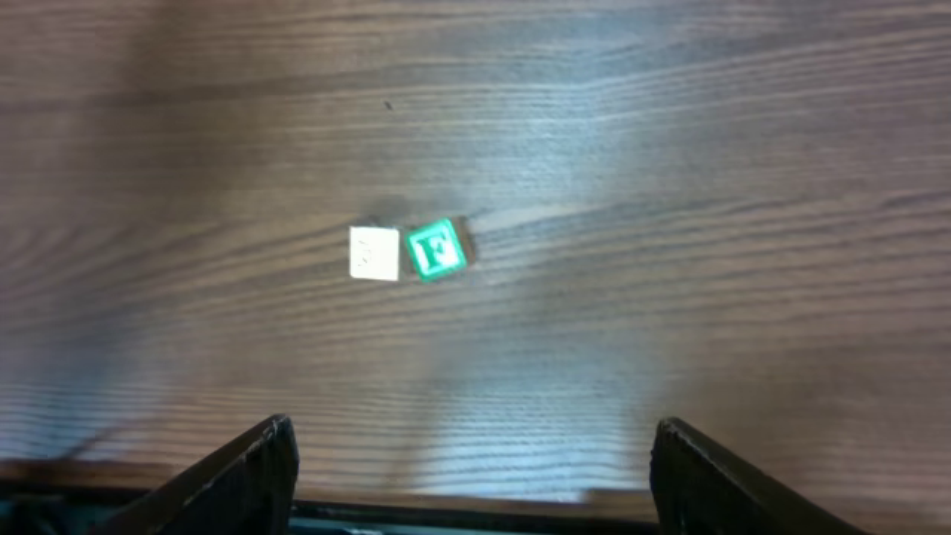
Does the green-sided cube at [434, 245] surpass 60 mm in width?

no

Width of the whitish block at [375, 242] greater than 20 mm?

yes

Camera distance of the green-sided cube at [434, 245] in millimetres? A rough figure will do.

279

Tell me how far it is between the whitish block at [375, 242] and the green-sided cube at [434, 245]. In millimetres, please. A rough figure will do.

36

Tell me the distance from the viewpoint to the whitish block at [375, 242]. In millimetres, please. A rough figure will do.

285

